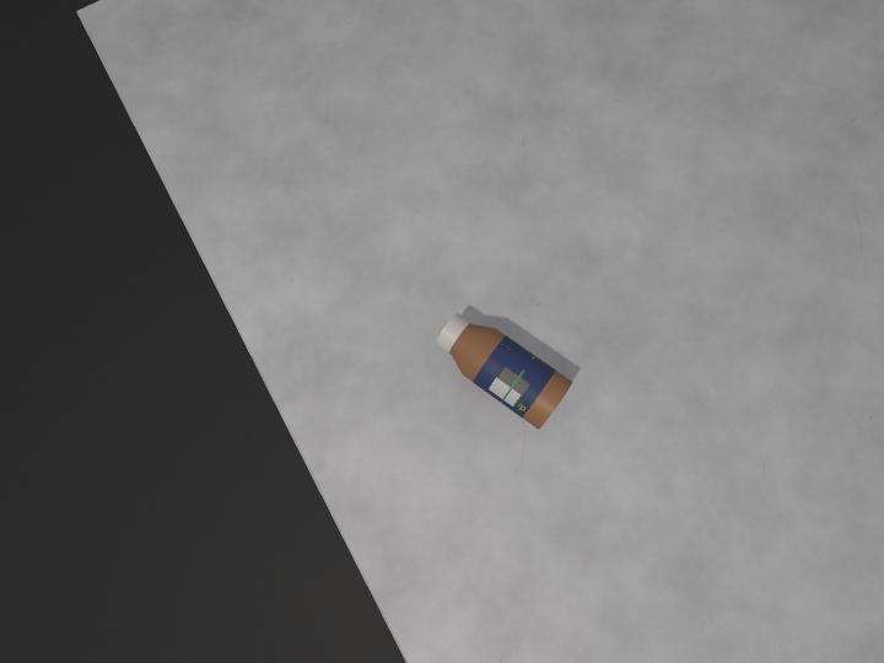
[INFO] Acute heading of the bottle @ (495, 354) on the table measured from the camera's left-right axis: 37°
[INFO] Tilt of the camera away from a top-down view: 15°
